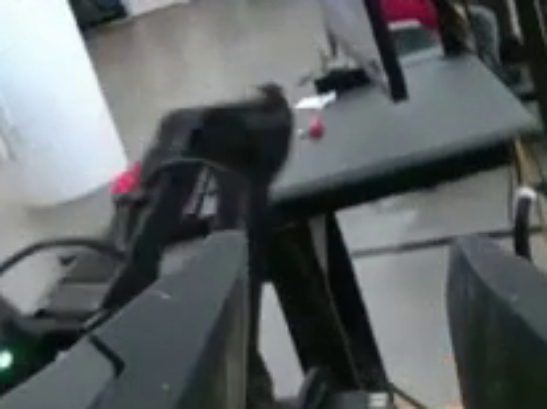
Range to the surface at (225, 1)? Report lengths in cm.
Roughly 512.9 cm.

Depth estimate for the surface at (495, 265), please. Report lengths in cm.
It's 9.3 cm away.

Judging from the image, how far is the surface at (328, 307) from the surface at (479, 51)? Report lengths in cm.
It's about 64.7 cm.

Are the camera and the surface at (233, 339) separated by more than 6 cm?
yes

